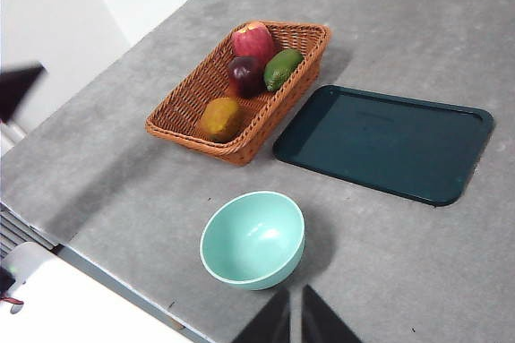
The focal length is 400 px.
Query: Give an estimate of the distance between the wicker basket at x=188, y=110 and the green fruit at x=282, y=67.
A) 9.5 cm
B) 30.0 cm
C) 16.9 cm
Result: C
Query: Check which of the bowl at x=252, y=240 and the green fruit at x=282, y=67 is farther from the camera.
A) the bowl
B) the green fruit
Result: B
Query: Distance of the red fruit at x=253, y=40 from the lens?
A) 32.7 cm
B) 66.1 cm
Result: B
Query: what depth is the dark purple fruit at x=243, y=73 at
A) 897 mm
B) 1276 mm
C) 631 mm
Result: C
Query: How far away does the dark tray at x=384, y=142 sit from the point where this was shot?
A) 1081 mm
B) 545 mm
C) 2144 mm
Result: B
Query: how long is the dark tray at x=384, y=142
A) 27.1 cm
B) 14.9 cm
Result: A
